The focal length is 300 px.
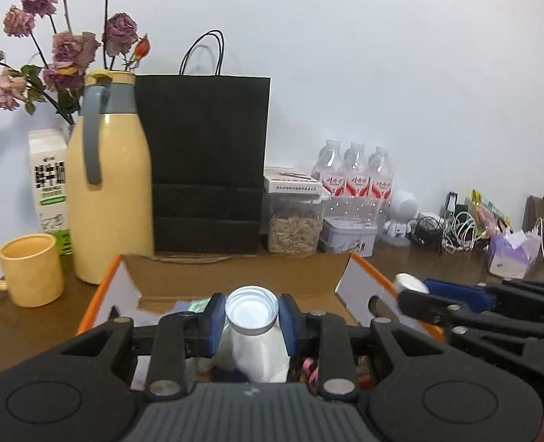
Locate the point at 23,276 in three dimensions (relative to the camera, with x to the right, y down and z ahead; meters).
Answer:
(-0.320, 0.071, 0.281)

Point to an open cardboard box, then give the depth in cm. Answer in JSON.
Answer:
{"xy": [239, 276], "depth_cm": 39.3}

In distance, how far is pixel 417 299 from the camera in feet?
0.549

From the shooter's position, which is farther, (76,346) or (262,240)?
(262,240)

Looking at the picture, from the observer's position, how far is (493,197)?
80.5 cm

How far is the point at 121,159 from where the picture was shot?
0.356m

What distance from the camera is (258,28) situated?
0.542 metres

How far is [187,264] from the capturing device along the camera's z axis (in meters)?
0.368

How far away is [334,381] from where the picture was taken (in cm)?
6.2

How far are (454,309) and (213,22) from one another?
0.644 m

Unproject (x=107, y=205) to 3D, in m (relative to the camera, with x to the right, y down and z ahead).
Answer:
(-0.220, -0.023, 0.356)

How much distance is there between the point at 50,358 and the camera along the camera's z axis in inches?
2.20

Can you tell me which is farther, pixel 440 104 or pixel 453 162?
pixel 453 162

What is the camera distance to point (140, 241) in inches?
16.14

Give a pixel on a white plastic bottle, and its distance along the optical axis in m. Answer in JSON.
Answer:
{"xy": [252, 311], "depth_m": 0.133}

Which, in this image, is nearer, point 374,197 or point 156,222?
point 156,222

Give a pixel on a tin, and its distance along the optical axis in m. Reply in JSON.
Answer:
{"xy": [350, 236], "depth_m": 0.577}

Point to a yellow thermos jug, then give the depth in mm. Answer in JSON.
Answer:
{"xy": [109, 200], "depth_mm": 356}

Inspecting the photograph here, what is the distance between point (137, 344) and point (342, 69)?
2.220 feet

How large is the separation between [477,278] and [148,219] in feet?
2.154

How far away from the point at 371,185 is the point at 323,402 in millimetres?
641
